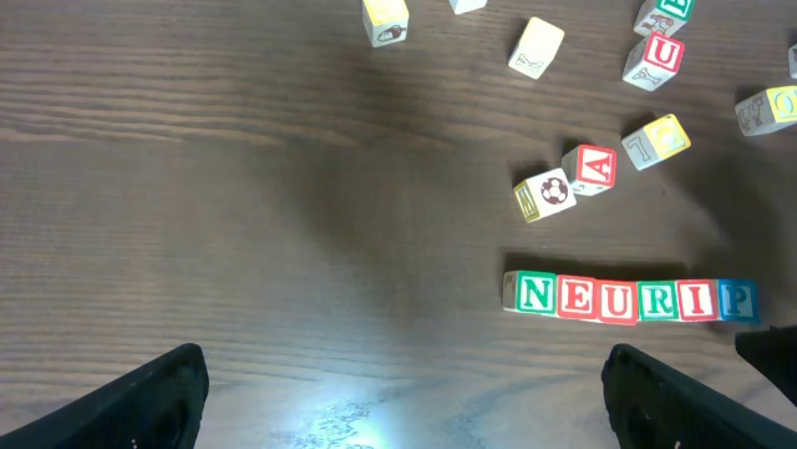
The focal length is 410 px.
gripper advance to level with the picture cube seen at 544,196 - 20.6 cm
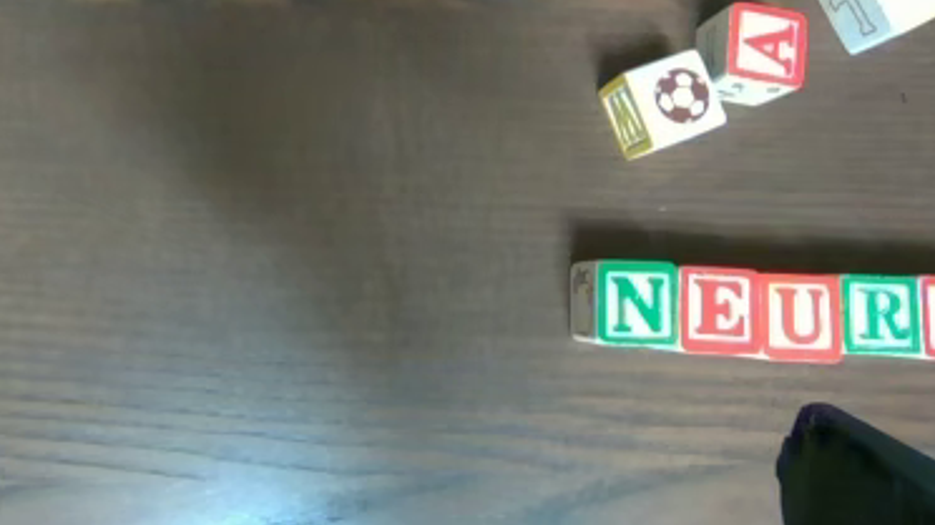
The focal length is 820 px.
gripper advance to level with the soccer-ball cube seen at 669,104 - 20.6 cm
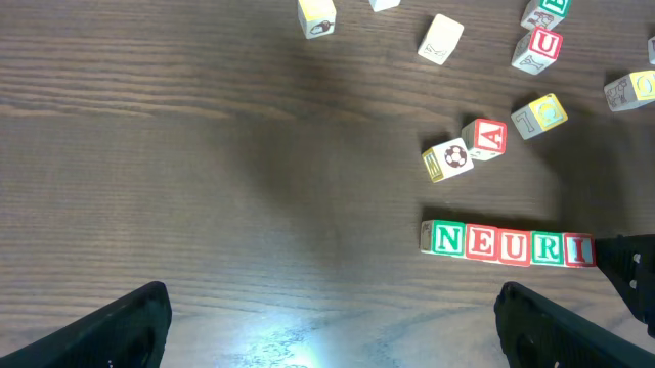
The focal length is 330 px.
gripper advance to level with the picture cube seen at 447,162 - 20.6 cm
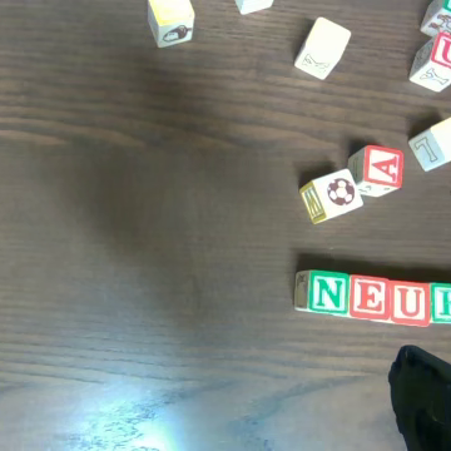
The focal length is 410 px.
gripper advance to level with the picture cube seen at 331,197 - 20.7 cm
